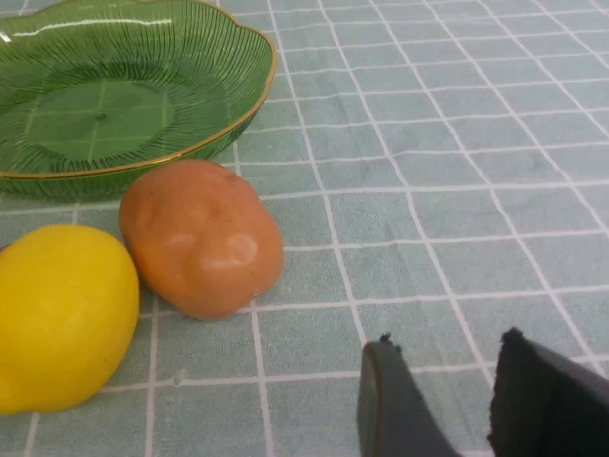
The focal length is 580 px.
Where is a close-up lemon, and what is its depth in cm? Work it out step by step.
Position in the image: (50, 311)
Endpoints: (41, 228), (54, 410)
Apparent size = √((54 − 41)² + (410 − 228)²) = 182 px
Real size ≈ 7.3 cm
Distance = focal length × real size / apparent size = 580 × 7.3 / 182 = 23.3 cm
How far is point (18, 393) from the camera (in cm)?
21.3
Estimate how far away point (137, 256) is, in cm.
26.1
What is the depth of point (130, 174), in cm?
31.2
